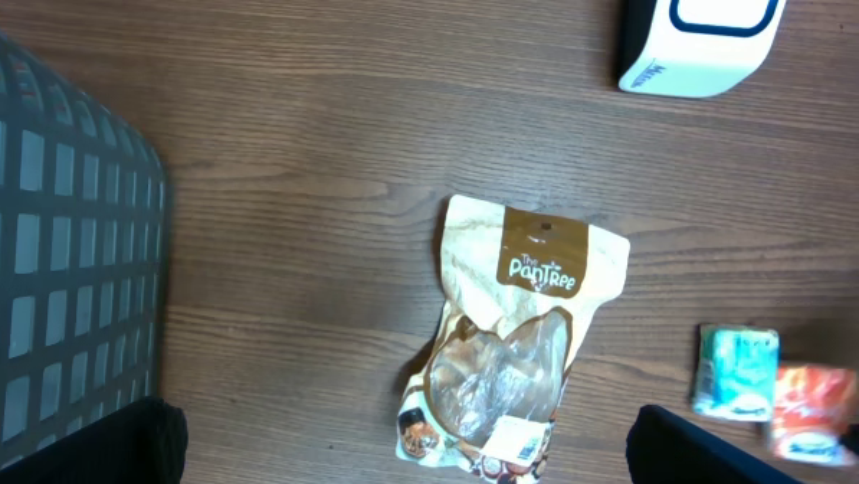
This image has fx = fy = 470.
The barcode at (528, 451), when compared with the grey basket at (55, 231) in the photo, sits on the right.
In image terms, the vertical direction the packet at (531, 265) must move to reach the barcode is down.
To reach the packet, the grey basket at (55, 231) would have to move horizontally in the image, toward the right.
The answer for where the barcode is vertically in the image relative to the grey basket at (55, 231) is down.
the depth move for the packet to reach the grey basket at (55, 231), relative to the camera, is closer
the barcode is the destination; in depth from the camera, the grey basket at (55, 231) goes farther
